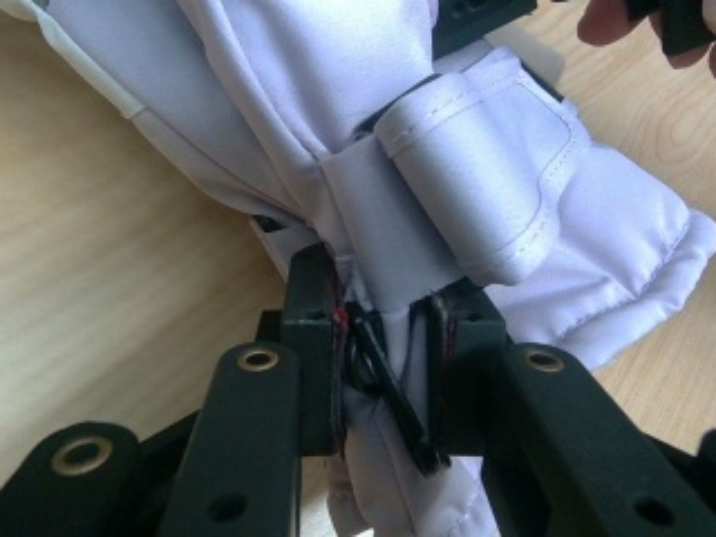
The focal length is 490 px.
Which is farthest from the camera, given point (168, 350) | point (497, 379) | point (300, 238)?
point (168, 350)

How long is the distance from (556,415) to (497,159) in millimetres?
40

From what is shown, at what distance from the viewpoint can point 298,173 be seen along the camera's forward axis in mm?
88

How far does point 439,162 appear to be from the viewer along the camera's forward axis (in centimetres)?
7.7

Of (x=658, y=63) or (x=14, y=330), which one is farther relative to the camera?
(x=658, y=63)

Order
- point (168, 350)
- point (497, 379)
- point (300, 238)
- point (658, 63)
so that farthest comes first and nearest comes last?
point (658, 63)
point (168, 350)
point (300, 238)
point (497, 379)

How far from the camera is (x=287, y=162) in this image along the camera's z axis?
0.09m

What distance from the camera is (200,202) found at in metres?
0.15

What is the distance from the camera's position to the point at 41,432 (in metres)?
0.11

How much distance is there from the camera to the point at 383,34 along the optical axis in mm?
83

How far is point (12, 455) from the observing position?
4.31 inches

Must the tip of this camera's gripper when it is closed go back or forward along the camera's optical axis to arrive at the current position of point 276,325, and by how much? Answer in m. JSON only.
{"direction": "back", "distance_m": 0.026}

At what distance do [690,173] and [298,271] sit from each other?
0.824 ft

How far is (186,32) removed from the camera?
0.09 metres

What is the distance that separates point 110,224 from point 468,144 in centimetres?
11.1

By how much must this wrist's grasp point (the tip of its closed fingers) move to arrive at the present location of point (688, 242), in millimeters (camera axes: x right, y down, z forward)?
(75, -14, 5)

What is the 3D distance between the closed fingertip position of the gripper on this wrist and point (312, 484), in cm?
4.7

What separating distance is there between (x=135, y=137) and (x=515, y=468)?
147 mm

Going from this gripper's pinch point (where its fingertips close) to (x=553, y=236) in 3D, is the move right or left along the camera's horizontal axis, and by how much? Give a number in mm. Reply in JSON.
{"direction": "right", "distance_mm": 31}

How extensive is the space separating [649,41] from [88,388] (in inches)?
13.75

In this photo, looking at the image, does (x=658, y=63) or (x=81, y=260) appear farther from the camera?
(x=658, y=63)

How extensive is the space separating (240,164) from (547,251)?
0.194ft

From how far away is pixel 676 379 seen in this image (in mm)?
195

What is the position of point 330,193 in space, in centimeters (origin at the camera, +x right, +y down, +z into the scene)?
(-0.5, -1.4, 8.8)

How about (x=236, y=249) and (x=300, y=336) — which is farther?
(x=236, y=249)

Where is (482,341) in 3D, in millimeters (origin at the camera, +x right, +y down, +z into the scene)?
(20, 12, 80)

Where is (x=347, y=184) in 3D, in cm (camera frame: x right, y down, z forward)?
(-0.2, -1.4, 8.4)
